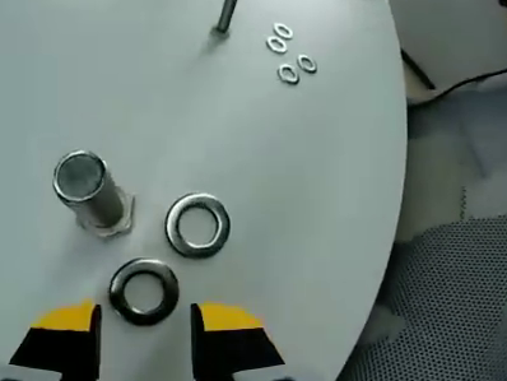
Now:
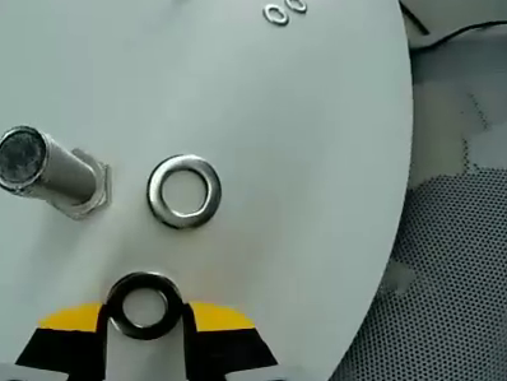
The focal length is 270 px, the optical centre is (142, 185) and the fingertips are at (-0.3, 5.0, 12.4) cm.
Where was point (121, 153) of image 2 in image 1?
[145, 186]
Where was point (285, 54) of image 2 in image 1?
[295, 110]
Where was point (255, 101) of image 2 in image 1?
[264, 151]
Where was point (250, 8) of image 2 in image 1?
[266, 66]
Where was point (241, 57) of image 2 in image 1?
[255, 112]
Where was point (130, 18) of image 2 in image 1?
[160, 65]
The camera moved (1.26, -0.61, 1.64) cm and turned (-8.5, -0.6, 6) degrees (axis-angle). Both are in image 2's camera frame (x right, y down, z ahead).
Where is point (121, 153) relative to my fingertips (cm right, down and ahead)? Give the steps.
Match in image 1: (145, 186)
Lens distortion: small
Without the rotation = (145, 186) rotated by (8.5, 0.6, -6) degrees = (146, 145)
Parallax in x = 146 - 121 = 25 px
Pixels from centre = 146 - 142 = 4 px
Depth = (focal length * move right - pixels from centre * move ahead) / parallax = (270 * 1.26 - 4 * 1.64) / 25 = (340.2 - 6.56) / 25 = 333.64 / 25 = 13.3 cm
Right of the camera = (x - centre x) * depth / focal length = (121 - 142) * 13.3 / 270 = -1.0 cm
Down from the camera = (y - centre y) * depth / focal length = (153 - 185) * 13.3 / 270 = -1.6 cm
Offset = (right, down, depth) - fingertips = (-1.0, -1.6, 13.3) - (-0.3, 5.0, 12.4) = (-0.7, -6.6, 0.9) cm
Would closing now pinch that exact spot? no
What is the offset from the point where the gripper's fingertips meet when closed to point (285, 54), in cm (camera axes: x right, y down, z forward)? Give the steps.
Match in image 1: (295, 110)
Lens distortion: too large to triangulate
Depth by eye: about 13.6 cm
Right of the camera: about 8.9 cm
Down from the camera: about -8.2 cm
Offset = (right, down, depth) - fingertips = (8.9, -8.2, 13.6) - (-0.3, 5.0, 12.4) = (9.2, -13.2, 1.2) cm
Would closing now pinch that exact spot? no
